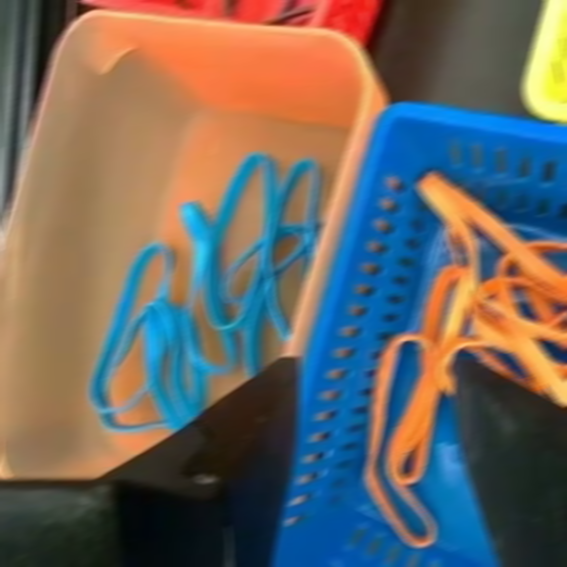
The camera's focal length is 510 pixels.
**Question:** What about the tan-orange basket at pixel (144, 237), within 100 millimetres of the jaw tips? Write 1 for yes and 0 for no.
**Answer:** 0

